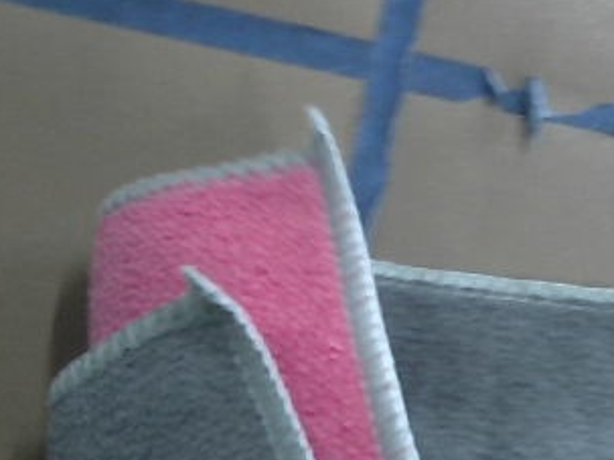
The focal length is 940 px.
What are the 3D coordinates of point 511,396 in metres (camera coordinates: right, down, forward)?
(0.048, 0.039, 0.217)

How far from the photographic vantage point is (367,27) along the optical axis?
23.3cm

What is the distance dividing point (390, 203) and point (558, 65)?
0.183ft

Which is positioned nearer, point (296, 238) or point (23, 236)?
point (296, 238)

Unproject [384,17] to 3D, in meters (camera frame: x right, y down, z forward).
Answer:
(0.019, -0.053, 0.234)

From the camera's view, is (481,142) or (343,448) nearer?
(343,448)

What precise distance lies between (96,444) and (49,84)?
0.089 metres

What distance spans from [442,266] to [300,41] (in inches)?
2.55

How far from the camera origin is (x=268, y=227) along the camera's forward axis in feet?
0.616

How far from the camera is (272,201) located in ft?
0.624

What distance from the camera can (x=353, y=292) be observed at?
0.600 ft

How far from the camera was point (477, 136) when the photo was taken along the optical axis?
0.230 metres

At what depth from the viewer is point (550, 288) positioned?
223 mm

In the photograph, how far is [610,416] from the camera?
8.54 inches

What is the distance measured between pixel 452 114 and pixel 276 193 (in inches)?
2.42

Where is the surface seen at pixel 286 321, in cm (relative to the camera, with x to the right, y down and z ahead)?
(-0.4, 1.7, 18.0)

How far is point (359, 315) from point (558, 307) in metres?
0.064

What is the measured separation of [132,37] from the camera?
230 mm

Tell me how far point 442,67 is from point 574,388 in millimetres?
84

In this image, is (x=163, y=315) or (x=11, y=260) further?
(x=11, y=260)

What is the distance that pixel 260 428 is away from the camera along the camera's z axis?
17.2 centimetres
